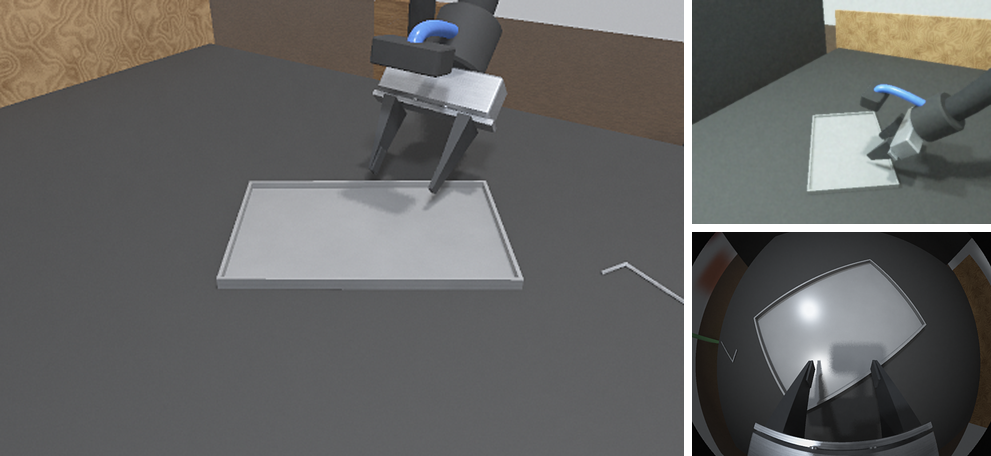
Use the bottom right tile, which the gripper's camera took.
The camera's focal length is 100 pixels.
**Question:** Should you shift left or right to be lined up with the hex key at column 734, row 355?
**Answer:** left

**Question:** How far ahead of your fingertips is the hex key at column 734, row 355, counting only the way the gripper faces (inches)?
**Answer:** about 0.5 inches

